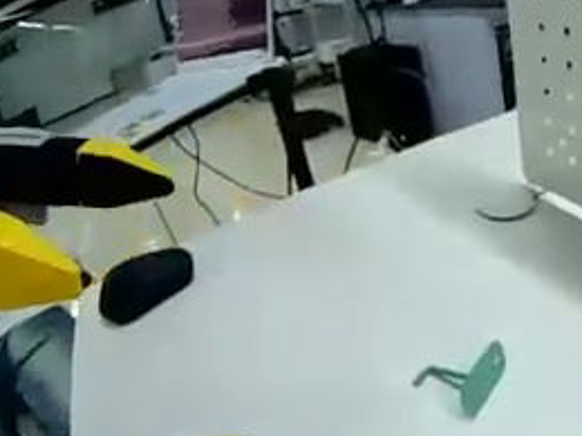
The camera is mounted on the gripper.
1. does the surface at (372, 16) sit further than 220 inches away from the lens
no
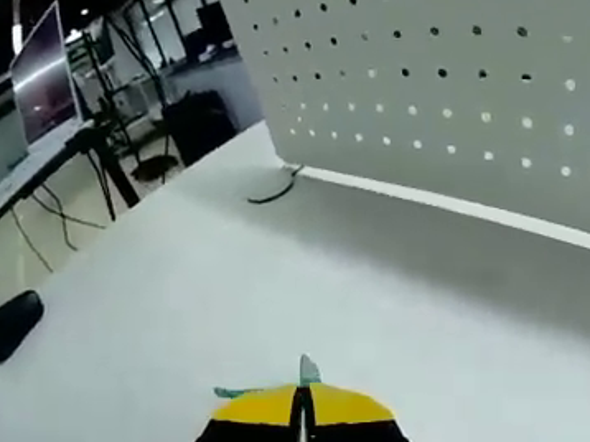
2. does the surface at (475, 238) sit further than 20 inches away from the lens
no
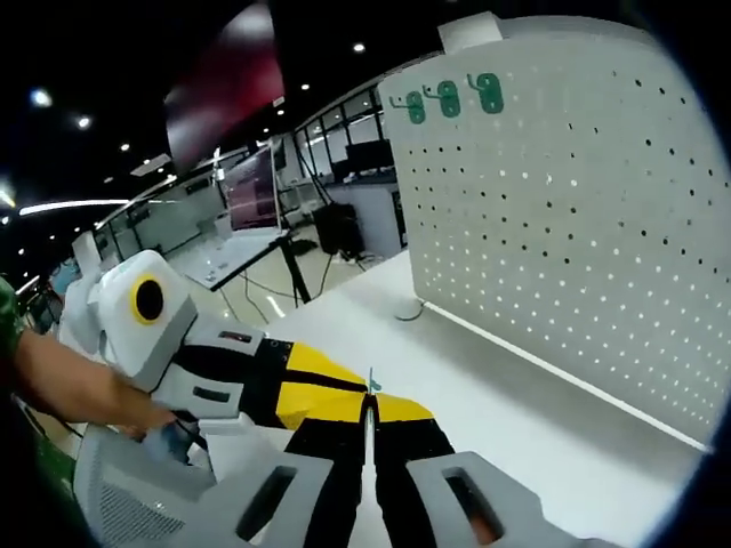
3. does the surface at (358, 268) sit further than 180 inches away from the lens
no
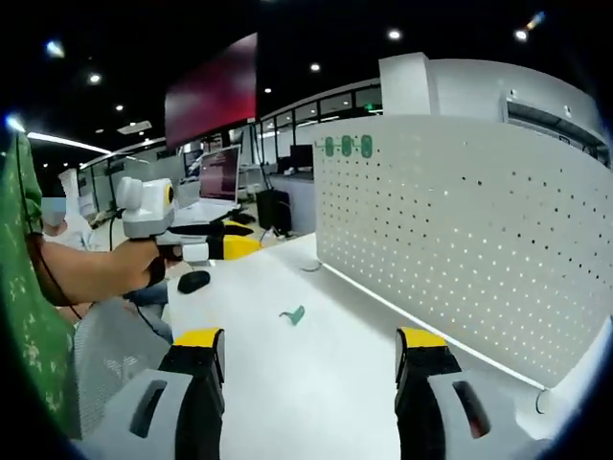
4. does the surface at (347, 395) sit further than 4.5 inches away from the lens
yes
